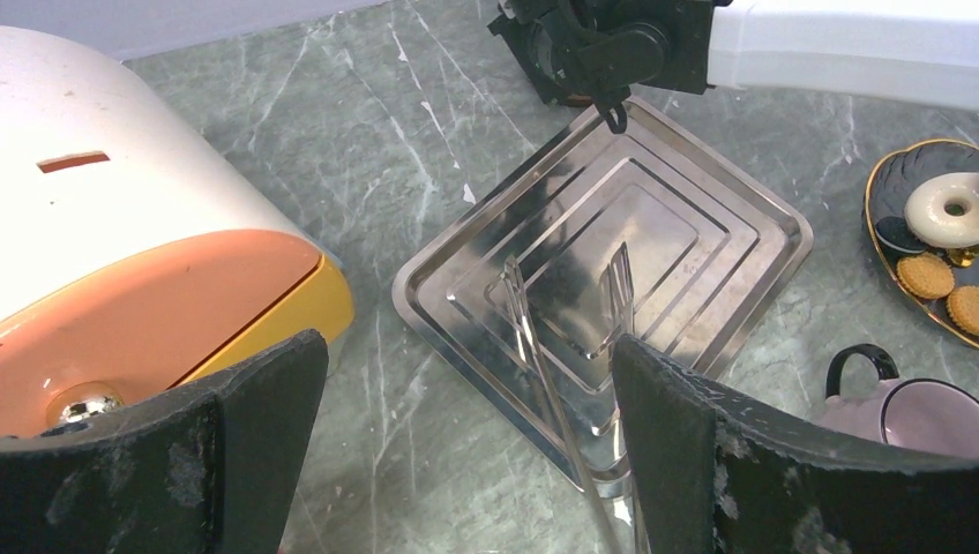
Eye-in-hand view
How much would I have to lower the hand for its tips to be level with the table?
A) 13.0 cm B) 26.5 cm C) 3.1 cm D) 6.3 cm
B
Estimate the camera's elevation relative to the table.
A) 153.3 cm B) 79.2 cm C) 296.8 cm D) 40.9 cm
D
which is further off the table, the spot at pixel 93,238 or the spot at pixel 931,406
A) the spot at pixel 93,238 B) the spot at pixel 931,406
A
